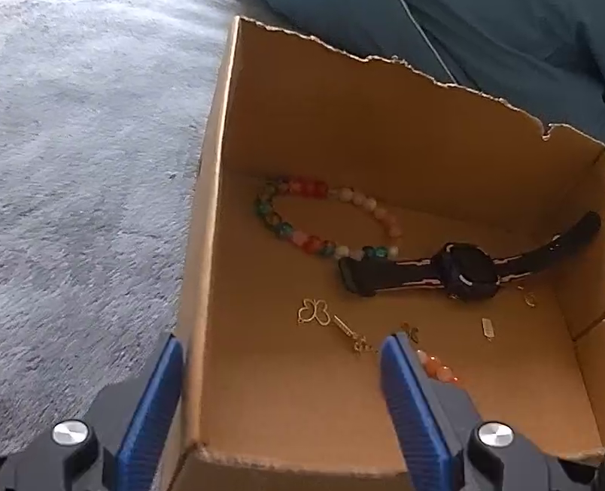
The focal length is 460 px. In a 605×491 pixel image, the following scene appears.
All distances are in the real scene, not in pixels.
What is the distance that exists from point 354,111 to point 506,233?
0.562 feet

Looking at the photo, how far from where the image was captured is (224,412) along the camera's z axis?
0.206 m

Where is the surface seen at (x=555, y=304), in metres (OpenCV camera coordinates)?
(0.199, 0.047, 0.324)

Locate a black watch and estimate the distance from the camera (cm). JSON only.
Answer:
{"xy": [466, 267], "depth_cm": 28.7}

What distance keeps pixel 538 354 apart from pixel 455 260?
0.094 m

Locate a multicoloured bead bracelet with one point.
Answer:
[323,218]

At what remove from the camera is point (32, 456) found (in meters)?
0.065

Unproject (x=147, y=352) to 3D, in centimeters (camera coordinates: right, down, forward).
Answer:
(-7.6, 5.3, 21.5)

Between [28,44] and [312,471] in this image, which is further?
[28,44]

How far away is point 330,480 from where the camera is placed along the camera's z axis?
0.124 meters

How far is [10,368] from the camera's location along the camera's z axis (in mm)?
180

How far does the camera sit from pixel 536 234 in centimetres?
36.0

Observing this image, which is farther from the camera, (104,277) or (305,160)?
(305,160)

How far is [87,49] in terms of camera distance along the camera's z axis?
339 millimetres

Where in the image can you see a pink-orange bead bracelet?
(440, 368)

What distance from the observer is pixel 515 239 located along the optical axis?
0.354m

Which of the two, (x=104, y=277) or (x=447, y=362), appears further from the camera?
(x=447, y=362)

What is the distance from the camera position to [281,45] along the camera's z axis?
0.795ft

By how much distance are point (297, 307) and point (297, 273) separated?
0.91 inches

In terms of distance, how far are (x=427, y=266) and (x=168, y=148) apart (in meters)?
0.189
